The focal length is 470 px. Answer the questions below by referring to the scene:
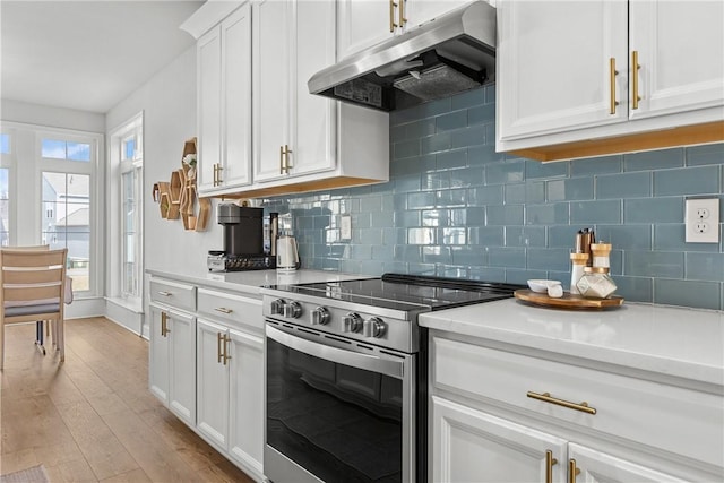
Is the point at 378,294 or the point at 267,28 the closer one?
the point at 378,294

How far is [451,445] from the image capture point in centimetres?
127

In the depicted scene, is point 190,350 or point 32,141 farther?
point 32,141

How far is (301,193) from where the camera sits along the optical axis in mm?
2836

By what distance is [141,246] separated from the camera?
18.1 feet

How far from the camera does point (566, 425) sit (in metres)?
1.04

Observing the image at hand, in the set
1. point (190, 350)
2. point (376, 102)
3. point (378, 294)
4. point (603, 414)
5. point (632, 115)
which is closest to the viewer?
point (603, 414)

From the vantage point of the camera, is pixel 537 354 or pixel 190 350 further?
pixel 190 350

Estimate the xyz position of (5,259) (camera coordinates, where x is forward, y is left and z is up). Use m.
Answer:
(3.98, 3.03, -0.15)

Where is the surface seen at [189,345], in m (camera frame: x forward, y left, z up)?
(2.52, 0.93, -0.56)

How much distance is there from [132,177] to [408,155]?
198 inches

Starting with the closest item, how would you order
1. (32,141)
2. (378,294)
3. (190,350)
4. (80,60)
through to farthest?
1. (378,294)
2. (190,350)
3. (80,60)
4. (32,141)

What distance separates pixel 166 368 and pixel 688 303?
8.52 ft

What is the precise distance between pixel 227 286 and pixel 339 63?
111 centimetres

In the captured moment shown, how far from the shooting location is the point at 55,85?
5348 mm

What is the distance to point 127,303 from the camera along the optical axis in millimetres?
5797

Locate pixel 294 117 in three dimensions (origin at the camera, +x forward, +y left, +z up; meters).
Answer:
(2.27, 0.33, 0.60)

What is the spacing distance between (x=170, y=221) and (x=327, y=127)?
312cm

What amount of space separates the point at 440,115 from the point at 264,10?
45.6 inches

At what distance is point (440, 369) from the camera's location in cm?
129

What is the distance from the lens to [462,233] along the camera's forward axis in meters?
1.95

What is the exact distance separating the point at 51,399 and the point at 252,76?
2.60 m

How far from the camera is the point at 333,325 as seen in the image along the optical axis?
1582mm
